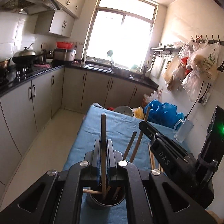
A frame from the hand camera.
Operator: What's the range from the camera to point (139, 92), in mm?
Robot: 1547mm
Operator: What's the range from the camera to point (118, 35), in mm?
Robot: 1628mm
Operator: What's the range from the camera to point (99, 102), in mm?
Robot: 1652mm
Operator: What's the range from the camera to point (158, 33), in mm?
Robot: 1460mm
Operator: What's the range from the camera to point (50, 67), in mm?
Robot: 1063mm
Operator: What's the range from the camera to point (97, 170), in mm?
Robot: 73mm
